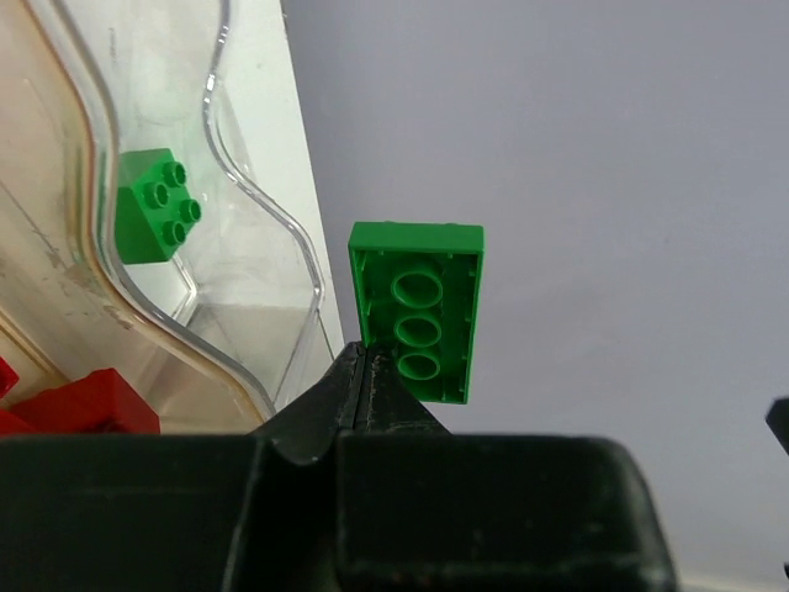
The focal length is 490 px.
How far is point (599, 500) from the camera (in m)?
0.031
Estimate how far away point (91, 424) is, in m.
0.139
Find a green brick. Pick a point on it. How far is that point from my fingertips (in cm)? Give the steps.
Where the fingertips would meet: pixel (367, 355), depth ≈ 14.9 cm
Green brick: pixel (417, 271), depth ≈ 11.6 cm
Ahead = object depth − fingertip depth = 11.6 − 14.9 = -3.3 cm
Right of the fingertips ≈ 1.3 cm
Down from the fingertips ≈ -2.4 cm
Total distance = √(ahead² + right² + down²) = √((-3.3)² + 1.3² + (-2.4)²) = 4.3 cm
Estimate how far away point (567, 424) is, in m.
0.567
